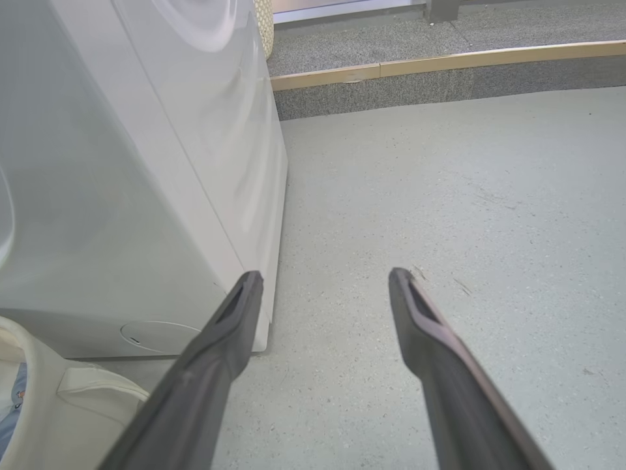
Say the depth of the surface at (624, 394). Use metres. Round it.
Somewhere near 0.36m.
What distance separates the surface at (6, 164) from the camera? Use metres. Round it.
I'd say 0.19m.
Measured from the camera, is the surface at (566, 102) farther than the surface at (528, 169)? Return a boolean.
true
